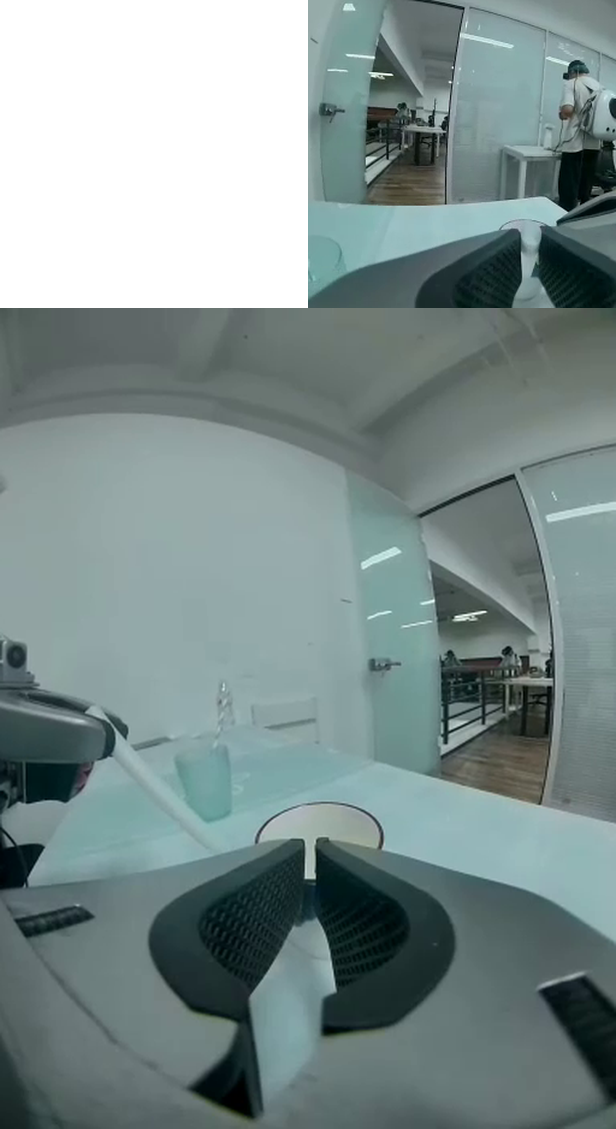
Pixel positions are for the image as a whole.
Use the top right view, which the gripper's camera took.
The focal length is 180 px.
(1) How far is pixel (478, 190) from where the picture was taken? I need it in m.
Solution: 2.07
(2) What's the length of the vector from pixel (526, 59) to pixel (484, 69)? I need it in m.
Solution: 0.55
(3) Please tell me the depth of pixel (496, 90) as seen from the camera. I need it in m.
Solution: 1.91
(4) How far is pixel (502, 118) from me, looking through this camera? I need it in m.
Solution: 1.97
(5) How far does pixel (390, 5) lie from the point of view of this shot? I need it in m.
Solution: 1.84
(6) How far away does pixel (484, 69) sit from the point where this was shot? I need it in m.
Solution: 1.85
